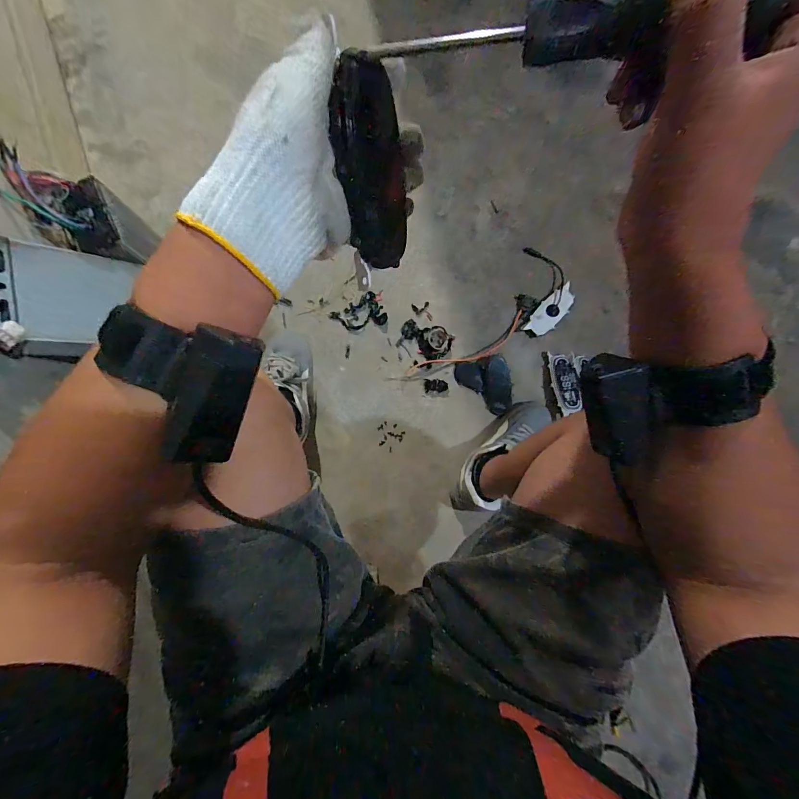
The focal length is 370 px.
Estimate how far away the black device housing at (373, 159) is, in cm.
26.3
